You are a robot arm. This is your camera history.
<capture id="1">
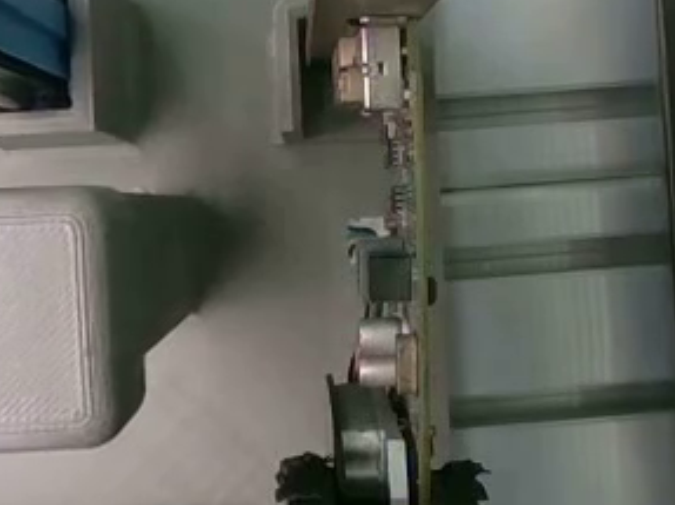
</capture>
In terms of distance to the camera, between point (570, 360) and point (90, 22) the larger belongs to point (570, 360).
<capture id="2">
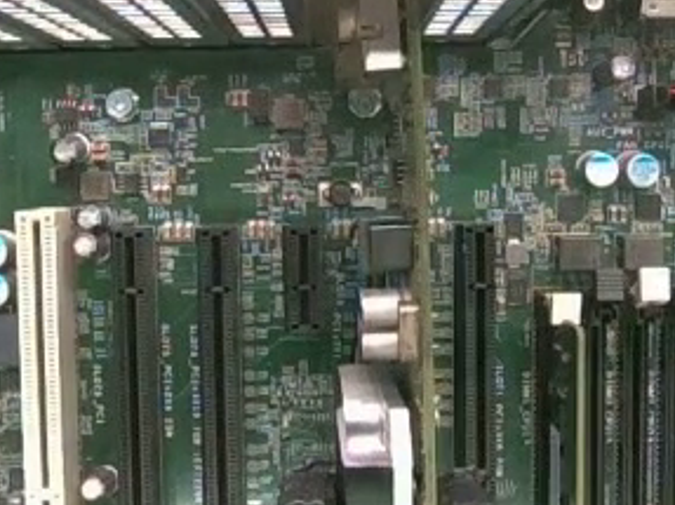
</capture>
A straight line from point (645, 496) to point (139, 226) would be 13.9cm long.
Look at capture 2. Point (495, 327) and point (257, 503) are 7.3cm apart.
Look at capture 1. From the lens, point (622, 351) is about 24.8cm away.
